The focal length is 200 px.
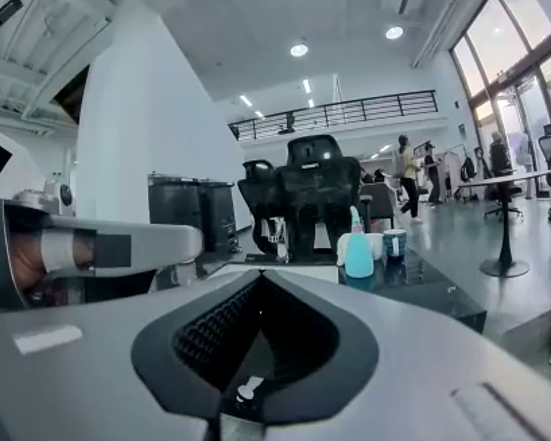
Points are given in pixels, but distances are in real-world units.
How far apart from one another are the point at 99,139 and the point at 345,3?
592.4cm

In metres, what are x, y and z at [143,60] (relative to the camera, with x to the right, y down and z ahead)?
(-0.912, -1.043, 0.947)

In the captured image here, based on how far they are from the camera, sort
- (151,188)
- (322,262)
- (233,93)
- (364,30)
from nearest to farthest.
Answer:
(322,262)
(151,188)
(364,30)
(233,93)

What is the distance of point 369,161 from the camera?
646.5 centimetres

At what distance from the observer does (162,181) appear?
4.662 ft

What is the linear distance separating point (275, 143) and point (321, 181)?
5.474 m

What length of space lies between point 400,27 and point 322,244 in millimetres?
6223

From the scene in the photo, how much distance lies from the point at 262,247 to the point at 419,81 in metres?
7.102

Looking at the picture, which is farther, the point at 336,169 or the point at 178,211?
the point at 178,211

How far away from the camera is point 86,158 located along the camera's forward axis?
1393 millimetres

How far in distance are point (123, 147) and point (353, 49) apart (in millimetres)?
6898

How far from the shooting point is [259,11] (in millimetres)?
3424

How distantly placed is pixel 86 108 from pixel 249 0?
4.725 meters

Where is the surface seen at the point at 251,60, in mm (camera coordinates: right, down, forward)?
(-750, -4984, 5093)

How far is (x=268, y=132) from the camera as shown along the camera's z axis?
257.17 inches

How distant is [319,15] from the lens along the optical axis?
3534mm

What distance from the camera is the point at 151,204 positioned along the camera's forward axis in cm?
134.8

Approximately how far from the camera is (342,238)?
0.774m

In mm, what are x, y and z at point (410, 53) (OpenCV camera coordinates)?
(4424, -5005, 4383)

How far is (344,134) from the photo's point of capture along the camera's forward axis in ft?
18.374

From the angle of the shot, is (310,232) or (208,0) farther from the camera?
(208,0)

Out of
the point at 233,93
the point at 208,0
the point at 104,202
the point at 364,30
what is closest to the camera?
the point at 104,202

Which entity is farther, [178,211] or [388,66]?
[388,66]
